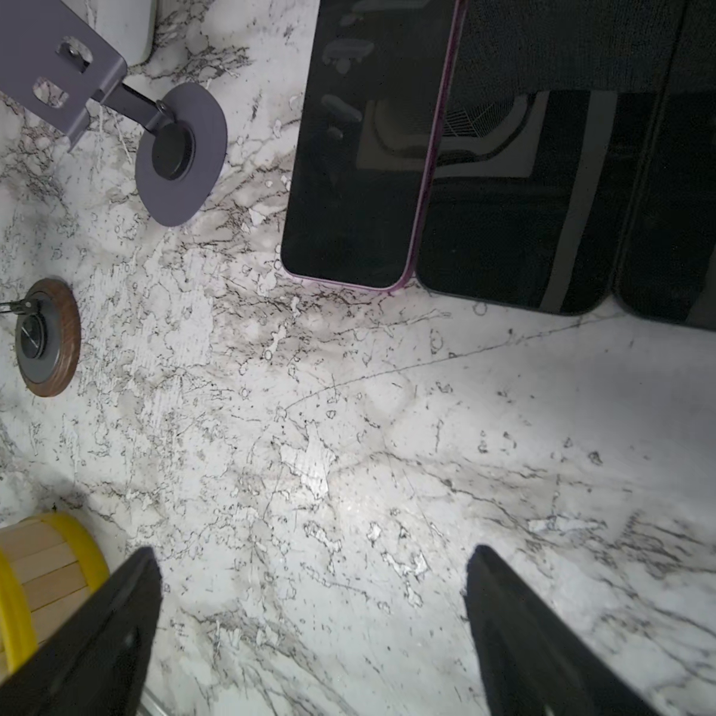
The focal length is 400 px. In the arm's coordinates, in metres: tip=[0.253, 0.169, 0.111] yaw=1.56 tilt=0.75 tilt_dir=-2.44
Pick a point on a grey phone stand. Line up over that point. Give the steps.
Grey phone stand: at (26, 43)
Where the gripper would land: (419, 478)
Offset right in the image ≈ -0.162 m
Offset up in the image ≈ 0.194 m
Image right, in the arm's axes = (cos(yaw), sin(yaw)) = (cos(1.56), sin(1.56)) = (0.011, 1.000)
Image up, in the arm's axes = (-sin(yaw), cos(yaw)) = (-1.000, 0.011)
Move = offset right · image right + offset up · image up = -0.162 · (0.011, 1.000) + 0.194 · (-1.000, 0.011) = (-0.196, -0.160) m
New position = tip + move = (0.253, 0.169) + (-0.196, -0.160) = (0.057, 0.009) m
Length of the move = √((-0.196)² + (-0.160)²) = 0.253 m
Already lined up (within 0.02 m)? 0.253 ≥ 0.02, so no
